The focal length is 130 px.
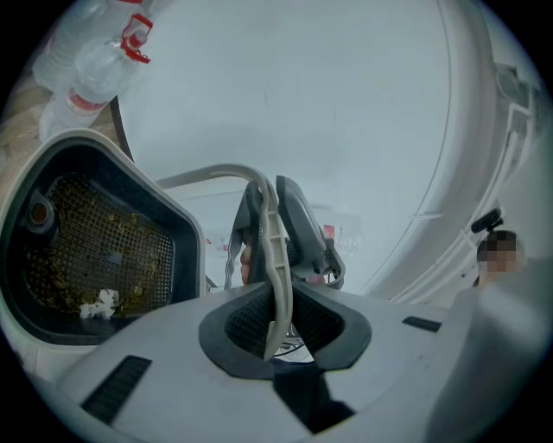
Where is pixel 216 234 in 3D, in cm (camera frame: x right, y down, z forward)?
(-28.3, 6.3, 57.7)

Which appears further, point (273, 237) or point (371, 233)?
point (371, 233)

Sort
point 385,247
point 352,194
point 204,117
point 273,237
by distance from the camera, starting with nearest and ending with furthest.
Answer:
1. point 273,237
2. point 204,117
3. point 352,194
4. point 385,247

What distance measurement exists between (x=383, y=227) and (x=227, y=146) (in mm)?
1005

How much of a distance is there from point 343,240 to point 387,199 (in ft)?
1.242

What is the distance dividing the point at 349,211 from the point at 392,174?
13.12 inches

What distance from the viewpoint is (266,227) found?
112mm

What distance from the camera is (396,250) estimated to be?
81.2 cm

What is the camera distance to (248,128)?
0.467 meters

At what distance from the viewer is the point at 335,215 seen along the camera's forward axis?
0.638 meters

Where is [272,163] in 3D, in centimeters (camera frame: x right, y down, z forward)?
(-1.9, -25.5, 54.1)

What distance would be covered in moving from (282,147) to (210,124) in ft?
1.073

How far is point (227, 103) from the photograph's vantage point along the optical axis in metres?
0.403

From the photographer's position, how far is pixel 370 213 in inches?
26.14

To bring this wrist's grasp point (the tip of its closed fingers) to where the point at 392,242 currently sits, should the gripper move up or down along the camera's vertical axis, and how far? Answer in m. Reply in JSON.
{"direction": "down", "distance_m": 0.107}

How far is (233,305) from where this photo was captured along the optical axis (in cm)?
6.7

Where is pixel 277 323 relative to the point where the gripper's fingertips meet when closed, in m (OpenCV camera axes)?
(-0.007, 0.031, -0.018)

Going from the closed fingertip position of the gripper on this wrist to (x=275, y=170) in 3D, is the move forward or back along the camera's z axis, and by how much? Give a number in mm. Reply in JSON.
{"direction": "forward", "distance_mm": 446}

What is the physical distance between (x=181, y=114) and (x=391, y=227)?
134.5cm

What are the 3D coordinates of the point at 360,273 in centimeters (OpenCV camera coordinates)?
(67.5, 42.4, 90.6)

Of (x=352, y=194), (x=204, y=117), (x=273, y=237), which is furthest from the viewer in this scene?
(x=352, y=194)

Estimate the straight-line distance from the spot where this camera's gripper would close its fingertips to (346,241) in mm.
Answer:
639

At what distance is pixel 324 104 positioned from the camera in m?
0.417

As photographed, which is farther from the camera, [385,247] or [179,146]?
[385,247]

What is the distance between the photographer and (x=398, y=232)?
2.434 ft

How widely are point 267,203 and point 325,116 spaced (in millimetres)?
574

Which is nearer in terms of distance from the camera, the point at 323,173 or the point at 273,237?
the point at 273,237
